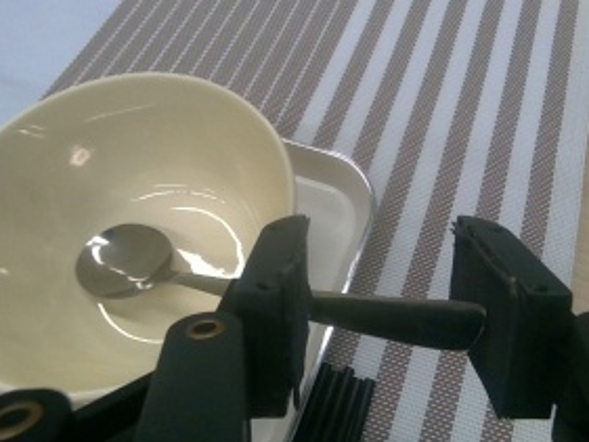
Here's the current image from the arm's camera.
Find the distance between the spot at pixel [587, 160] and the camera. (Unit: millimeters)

about 241 mm

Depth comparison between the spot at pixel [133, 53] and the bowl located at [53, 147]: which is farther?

the spot at pixel [133, 53]

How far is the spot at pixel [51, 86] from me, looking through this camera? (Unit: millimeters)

about 284 mm

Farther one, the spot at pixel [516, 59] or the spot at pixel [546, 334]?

the spot at pixel [516, 59]

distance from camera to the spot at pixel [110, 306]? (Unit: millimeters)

about 197 mm

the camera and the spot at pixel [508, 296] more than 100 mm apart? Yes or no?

no

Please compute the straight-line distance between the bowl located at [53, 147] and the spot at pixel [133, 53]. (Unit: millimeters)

about 127 mm

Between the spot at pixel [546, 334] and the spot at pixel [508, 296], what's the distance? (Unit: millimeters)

about 8 mm

